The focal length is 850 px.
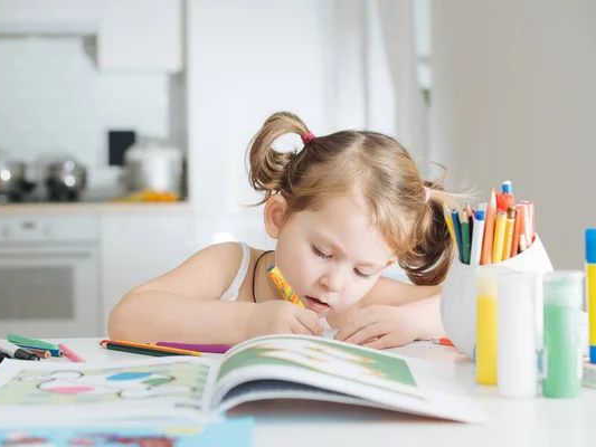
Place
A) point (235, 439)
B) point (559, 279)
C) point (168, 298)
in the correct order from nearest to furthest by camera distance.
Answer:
point (235, 439)
point (559, 279)
point (168, 298)

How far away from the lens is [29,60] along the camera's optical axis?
14.0 feet

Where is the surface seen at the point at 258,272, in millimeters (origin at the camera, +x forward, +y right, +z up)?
(1405, -65, -80)

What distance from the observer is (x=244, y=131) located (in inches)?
155

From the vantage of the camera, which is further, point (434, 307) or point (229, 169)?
point (229, 169)

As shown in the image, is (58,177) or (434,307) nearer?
(434,307)

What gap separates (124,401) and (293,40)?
349cm

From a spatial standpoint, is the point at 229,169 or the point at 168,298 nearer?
the point at 168,298

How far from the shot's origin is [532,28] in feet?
7.03

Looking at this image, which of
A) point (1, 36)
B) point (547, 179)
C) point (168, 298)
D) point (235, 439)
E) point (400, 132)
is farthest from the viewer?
point (1, 36)

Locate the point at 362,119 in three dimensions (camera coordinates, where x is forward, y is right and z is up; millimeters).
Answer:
(4176, 318, 512)

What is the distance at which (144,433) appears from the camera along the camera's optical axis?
1.78 feet

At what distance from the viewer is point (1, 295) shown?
3709mm

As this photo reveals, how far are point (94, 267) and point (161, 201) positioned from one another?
41cm

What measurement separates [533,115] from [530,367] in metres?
1.56

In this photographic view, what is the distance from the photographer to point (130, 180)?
4.10 metres

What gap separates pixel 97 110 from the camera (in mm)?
4281

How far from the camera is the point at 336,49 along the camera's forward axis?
400 cm

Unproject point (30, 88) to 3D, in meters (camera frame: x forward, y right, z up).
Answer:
(4.26, -1.34, 0.68)

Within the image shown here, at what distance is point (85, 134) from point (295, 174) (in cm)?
321

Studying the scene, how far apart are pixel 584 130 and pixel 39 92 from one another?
10.3 feet

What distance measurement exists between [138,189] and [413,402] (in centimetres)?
351

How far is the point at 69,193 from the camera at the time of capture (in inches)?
156
